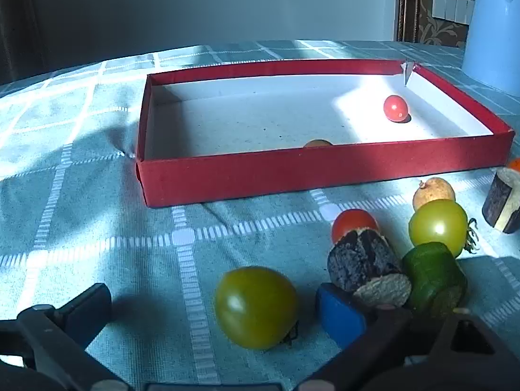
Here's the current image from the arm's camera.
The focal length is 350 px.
The physical width of the green tomato @ (256, 300) comes out to 33 mm.
The tall light blue jug has a depth from the camera of 399 mm.
Measured from the camera, the farther of the green tomato @ (256, 300) and the red-rimmed white tray is the red-rimmed white tray.
Measured in 3D, the distance from the green tomato @ (256, 300) to the red-rimmed white tray @ (227, 131) is 193 mm.
